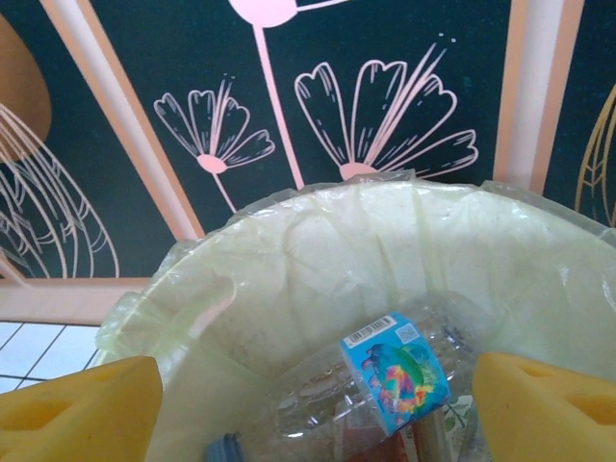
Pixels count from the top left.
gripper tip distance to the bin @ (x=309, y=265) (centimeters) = 18.8
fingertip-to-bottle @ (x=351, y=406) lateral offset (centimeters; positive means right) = +2.6
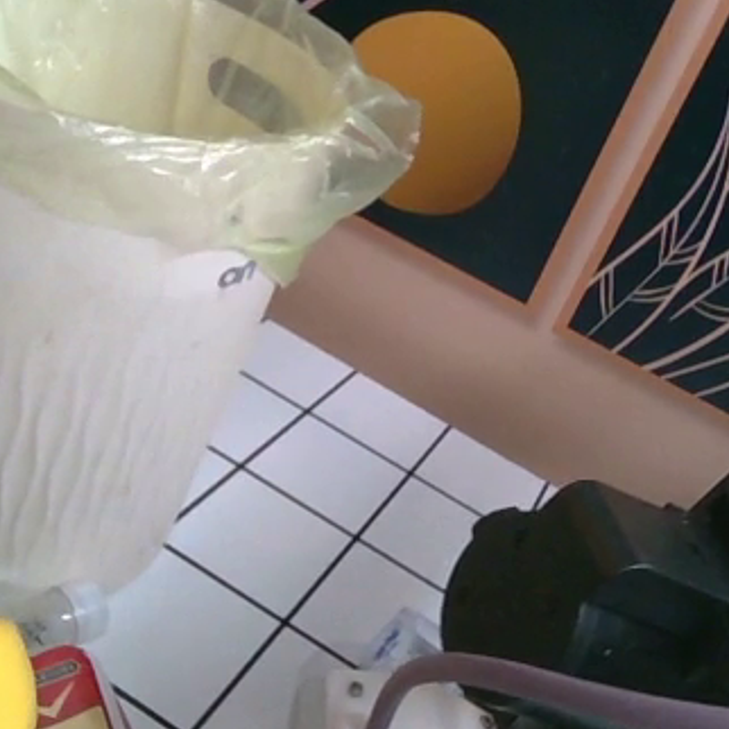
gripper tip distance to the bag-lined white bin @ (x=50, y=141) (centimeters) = 28.8
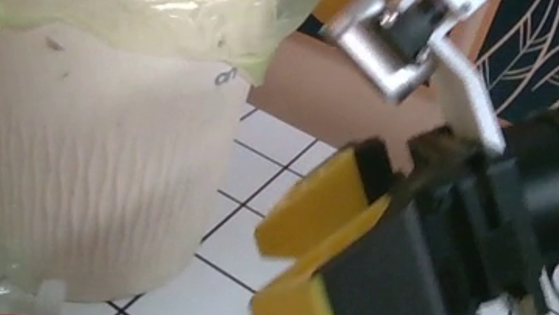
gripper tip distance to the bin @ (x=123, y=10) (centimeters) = 31.3
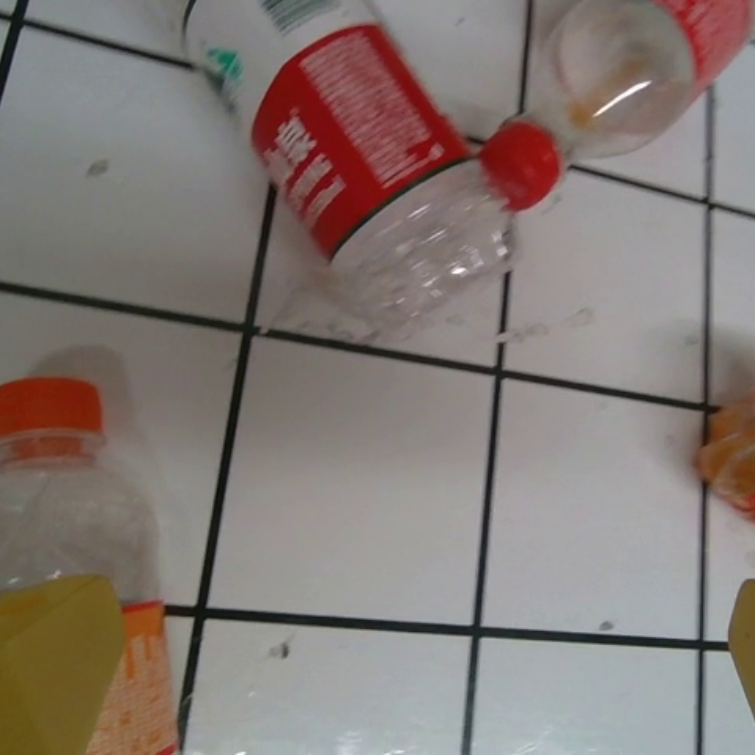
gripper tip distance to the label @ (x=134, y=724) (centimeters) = 10.6
